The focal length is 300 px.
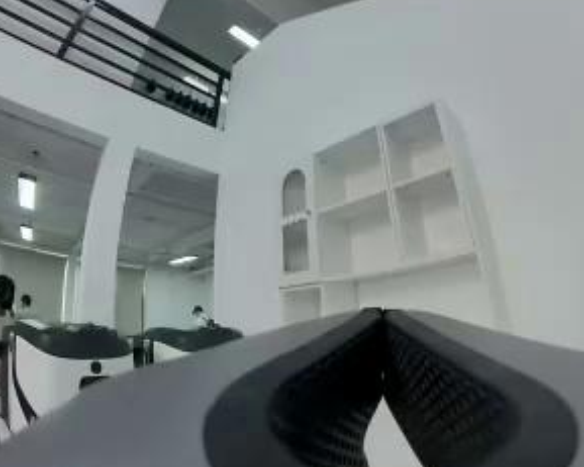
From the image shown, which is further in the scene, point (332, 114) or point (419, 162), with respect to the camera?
point (332, 114)

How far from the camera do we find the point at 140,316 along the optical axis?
6521 mm

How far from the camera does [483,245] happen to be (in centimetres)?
90.0

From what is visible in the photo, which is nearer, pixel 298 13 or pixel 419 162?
pixel 419 162

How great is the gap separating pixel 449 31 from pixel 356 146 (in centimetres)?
81.1

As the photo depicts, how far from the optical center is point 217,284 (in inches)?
96.06

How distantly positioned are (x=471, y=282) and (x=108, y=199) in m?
2.24

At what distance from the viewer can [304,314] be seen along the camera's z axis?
5.163 feet

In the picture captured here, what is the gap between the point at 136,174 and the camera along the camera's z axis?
2907 mm

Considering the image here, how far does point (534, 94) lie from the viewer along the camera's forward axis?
34.86 inches

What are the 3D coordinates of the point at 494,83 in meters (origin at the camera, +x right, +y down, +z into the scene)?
(0.864, -0.643, 1.022)

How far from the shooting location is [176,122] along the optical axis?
8.175 feet

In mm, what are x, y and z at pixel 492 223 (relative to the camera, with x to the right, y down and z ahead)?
(757, -13, 1010)

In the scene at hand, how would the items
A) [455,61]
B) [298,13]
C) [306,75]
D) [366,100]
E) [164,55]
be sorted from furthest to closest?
1. [298,13]
2. [164,55]
3. [306,75]
4. [366,100]
5. [455,61]

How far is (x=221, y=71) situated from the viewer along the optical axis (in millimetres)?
3039

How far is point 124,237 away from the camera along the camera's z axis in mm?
5382

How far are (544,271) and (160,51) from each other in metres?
3.55

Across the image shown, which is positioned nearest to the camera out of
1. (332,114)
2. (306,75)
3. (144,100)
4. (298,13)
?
(332,114)

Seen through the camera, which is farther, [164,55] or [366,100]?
[164,55]

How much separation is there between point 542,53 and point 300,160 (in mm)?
1269

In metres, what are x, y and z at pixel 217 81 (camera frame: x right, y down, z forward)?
(-0.854, -1.547, 3.036)

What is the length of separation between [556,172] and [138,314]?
728.7cm

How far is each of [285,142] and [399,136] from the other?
966 mm
